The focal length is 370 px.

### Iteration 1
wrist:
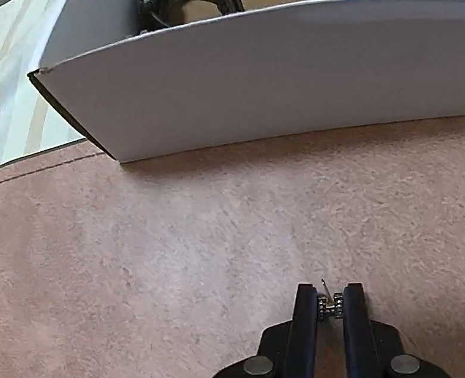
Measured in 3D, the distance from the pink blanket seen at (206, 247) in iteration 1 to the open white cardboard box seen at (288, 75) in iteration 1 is 0.073 metres.
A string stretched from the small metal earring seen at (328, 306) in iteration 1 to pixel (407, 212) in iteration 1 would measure 0.049 metres.

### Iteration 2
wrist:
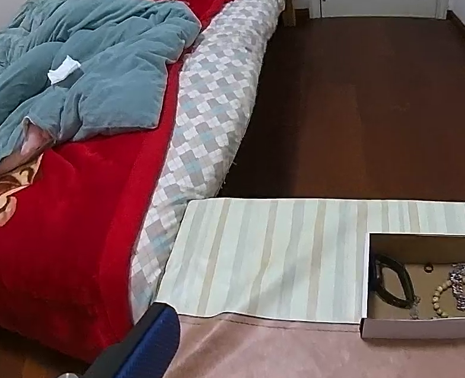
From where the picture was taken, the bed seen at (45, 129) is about 0.766 metres away.
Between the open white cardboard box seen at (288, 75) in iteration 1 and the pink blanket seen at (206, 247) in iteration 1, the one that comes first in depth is the open white cardboard box.
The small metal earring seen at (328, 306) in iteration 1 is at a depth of 0.123 metres.
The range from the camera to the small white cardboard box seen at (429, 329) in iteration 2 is 0.360 metres.
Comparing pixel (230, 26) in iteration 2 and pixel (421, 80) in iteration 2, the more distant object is pixel (421, 80) in iteration 2.
